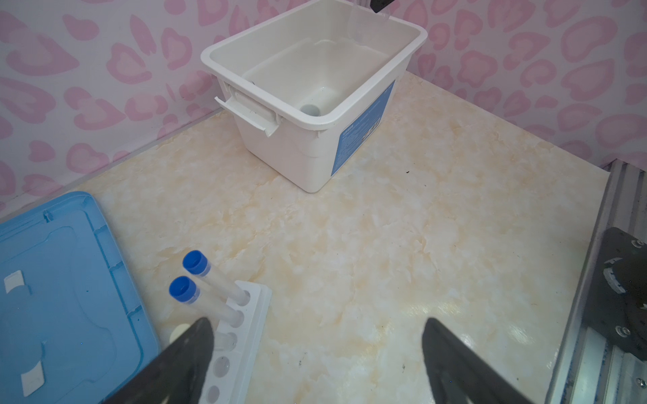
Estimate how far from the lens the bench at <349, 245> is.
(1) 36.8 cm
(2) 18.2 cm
(1) 36.8 cm
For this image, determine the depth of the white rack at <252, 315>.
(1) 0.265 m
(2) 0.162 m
(1) 0.265 m
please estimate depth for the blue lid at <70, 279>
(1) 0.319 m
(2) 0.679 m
(1) 0.319 m
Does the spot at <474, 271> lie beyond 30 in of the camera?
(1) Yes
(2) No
(2) No
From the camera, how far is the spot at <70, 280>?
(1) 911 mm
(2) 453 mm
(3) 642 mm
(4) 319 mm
(4) 319 mm
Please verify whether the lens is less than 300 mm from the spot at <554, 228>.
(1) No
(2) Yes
(1) No
